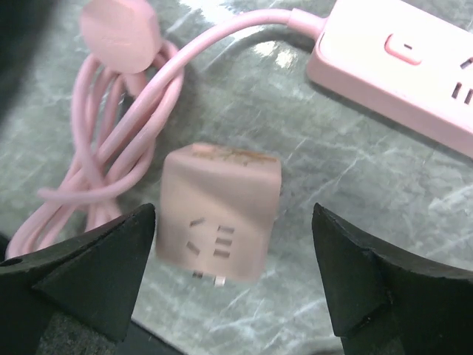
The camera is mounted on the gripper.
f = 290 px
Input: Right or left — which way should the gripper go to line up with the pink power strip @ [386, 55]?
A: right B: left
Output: A
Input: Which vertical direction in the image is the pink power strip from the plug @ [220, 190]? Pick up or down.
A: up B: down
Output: A
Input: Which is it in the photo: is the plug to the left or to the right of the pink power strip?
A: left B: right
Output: A
